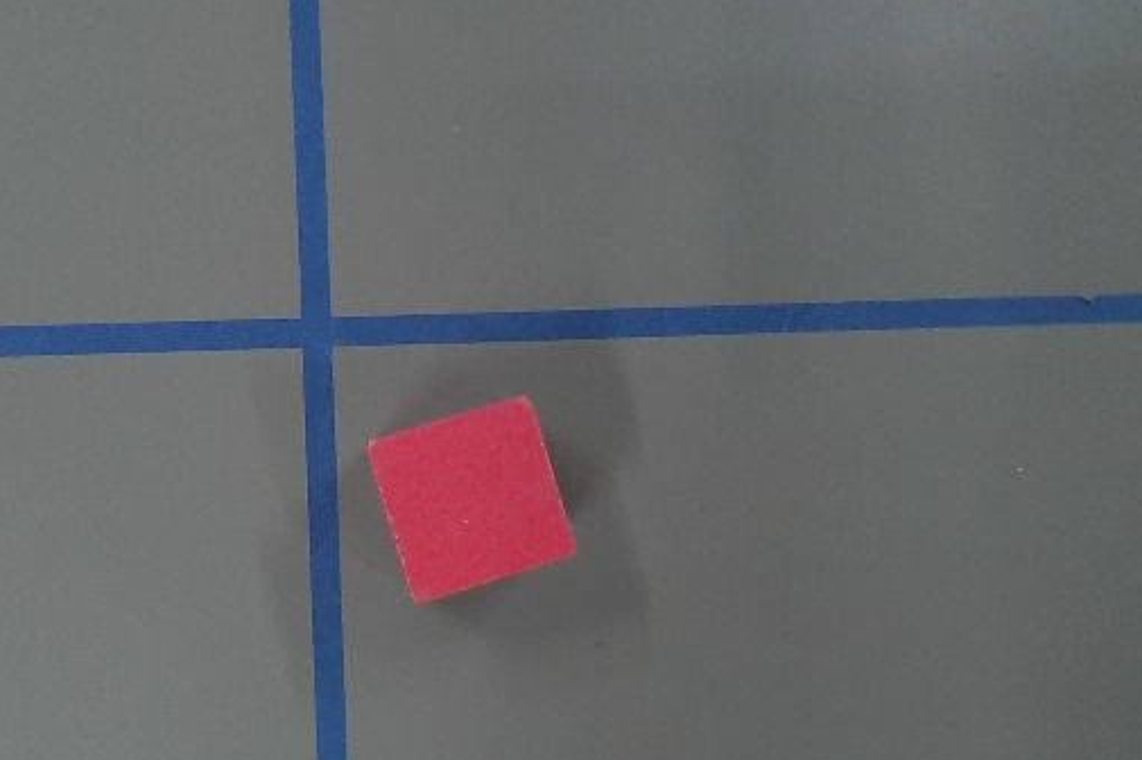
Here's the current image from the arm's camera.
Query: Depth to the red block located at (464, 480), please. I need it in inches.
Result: 11.8
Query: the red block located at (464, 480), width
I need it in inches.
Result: 1.9
